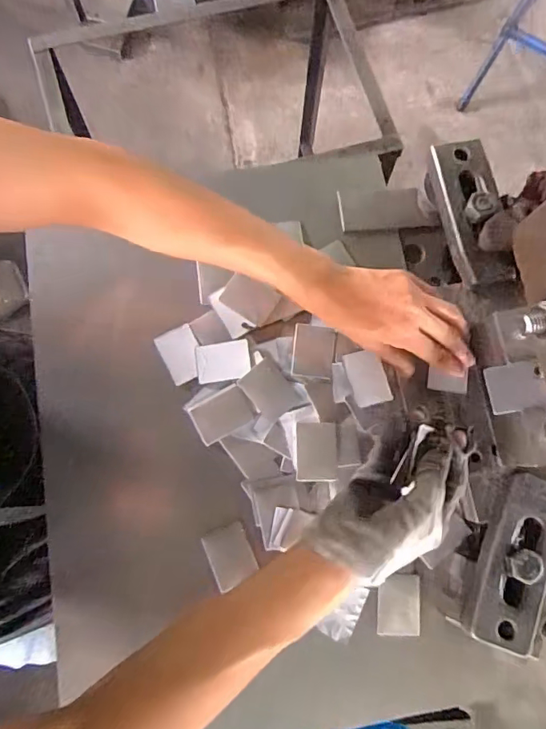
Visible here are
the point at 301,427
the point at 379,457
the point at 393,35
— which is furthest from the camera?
the point at 393,35

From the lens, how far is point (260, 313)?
44.8cm

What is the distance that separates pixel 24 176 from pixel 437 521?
1.116 ft

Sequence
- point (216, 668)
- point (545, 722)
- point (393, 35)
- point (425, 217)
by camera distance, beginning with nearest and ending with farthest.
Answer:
1. point (216, 668)
2. point (425, 217)
3. point (545, 722)
4. point (393, 35)

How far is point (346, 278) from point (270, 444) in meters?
0.15

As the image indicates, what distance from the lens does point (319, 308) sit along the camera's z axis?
15.46 inches

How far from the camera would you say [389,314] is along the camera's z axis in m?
0.38

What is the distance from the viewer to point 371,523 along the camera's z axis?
0.32 m

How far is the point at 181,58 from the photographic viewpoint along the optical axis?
1422 mm

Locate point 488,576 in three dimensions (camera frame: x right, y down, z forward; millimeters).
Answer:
(167, 164, 381)

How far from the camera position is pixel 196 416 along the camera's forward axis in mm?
430

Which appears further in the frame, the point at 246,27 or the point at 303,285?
the point at 246,27

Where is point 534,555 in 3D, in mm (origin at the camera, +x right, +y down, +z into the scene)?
(200, 146, 377)

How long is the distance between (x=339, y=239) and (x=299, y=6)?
1304 mm

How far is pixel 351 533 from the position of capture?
0.32 m

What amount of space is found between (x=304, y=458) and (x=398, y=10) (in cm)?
164.2

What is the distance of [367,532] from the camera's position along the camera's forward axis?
0.32m

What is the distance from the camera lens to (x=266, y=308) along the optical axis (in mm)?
448

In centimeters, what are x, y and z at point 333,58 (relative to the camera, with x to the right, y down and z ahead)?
(17.3, -87.4, 140.9)

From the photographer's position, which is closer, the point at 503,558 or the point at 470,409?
the point at 503,558

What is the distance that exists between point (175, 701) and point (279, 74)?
155.0 centimetres

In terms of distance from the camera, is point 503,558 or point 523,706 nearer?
point 503,558

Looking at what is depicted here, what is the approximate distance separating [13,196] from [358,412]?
30.1 centimetres
